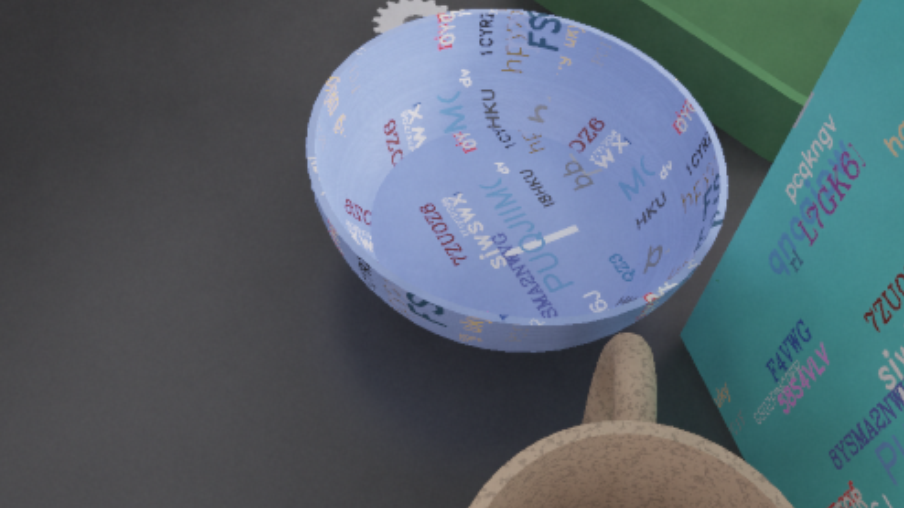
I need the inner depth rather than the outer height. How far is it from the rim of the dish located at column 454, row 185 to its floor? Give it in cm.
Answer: 4.1
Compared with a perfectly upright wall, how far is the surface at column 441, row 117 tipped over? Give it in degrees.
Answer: 33
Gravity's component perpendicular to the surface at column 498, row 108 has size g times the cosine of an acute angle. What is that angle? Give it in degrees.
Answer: 57
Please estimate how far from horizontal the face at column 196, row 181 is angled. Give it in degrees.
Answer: 0
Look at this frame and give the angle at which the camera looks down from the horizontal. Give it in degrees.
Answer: 54
